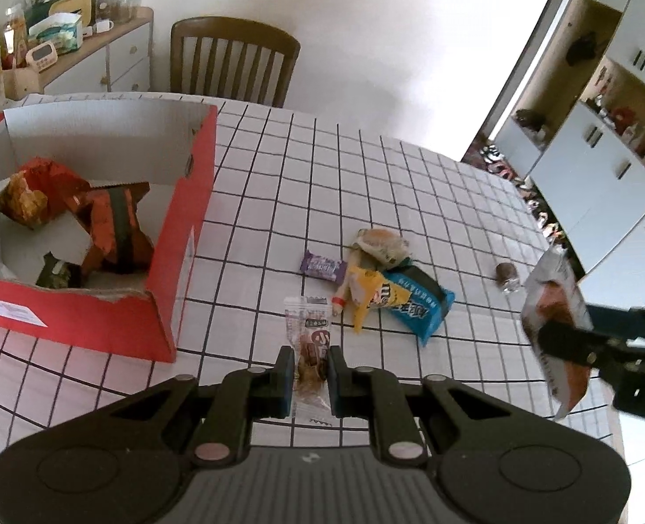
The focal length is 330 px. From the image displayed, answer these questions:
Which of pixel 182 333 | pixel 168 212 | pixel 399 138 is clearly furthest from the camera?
pixel 399 138

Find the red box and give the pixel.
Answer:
(181,246)

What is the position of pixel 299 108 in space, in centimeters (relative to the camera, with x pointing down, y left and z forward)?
(-54.1, 7.7, 107.7)

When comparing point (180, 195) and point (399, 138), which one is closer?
point (180, 195)

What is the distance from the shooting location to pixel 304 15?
80.9 centimetres

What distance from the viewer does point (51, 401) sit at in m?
0.165

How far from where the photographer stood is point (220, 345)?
23.9 centimetres

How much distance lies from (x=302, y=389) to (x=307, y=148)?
14.62 inches

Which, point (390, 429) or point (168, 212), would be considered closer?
point (390, 429)

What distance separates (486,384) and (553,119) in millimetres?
2888

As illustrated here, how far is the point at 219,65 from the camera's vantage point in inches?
35.38

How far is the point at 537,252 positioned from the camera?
17.95 inches

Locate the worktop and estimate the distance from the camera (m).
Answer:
[401,193], 0.427 m

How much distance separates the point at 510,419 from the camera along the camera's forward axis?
62 mm

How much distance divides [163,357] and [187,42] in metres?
1.038

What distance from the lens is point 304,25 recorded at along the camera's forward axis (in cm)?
83.9

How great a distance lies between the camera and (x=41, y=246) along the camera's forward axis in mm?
232

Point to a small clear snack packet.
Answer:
(309, 339)

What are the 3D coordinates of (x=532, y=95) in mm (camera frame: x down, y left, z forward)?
(-1450, -1814, 2149)

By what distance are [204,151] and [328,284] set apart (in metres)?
0.160
